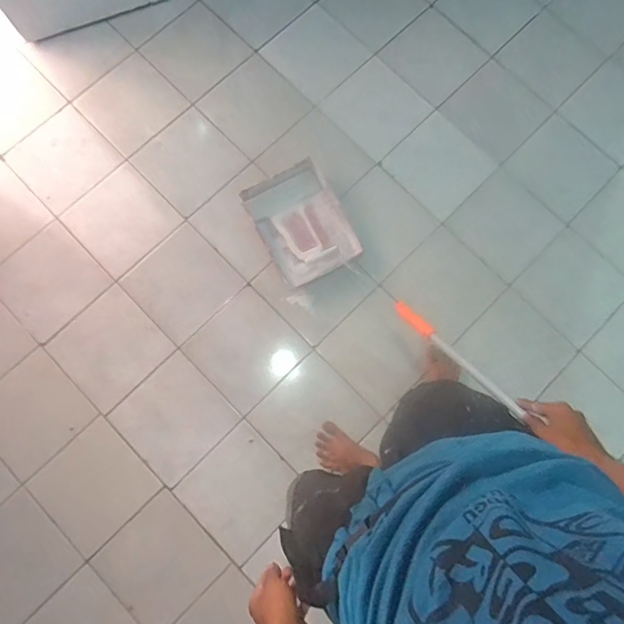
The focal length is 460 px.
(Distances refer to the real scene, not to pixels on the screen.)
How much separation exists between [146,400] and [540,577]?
131.6 cm

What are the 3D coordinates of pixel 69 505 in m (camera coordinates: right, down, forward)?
(-0.724, 0.579, 1.368)

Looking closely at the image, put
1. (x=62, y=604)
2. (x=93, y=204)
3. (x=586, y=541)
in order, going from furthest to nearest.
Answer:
1. (x=93, y=204)
2. (x=62, y=604)
3. (x=586, y=541)

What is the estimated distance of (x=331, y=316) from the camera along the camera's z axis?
1467 millimetres

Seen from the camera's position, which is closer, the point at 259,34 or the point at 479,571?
the point at 479,571

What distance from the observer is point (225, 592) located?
134.1 centimetres

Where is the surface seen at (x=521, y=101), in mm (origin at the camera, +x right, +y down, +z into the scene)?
(754, -759, 1651)

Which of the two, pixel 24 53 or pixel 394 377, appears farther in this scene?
pixel 24 53

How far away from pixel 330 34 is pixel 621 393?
5.294 ft

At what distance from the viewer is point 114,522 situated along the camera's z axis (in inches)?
53.44

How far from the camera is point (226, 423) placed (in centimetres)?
141.5

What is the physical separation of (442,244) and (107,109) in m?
1.267

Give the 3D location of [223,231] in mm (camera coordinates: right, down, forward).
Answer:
(-294, -265, 1517)

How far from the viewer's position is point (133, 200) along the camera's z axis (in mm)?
1553

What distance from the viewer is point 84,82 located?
163.6 centimetres

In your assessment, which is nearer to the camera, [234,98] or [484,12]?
[234,98]

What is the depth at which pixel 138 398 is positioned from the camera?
141.2 centimetres

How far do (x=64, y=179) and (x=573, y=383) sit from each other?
184.9 cm

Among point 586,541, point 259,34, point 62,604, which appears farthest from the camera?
point 259,34

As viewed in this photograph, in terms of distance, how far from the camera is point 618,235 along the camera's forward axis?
1.632 metres

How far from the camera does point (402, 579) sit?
37.6 cm

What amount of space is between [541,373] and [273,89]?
1374 millimetres

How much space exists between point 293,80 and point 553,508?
1672mm
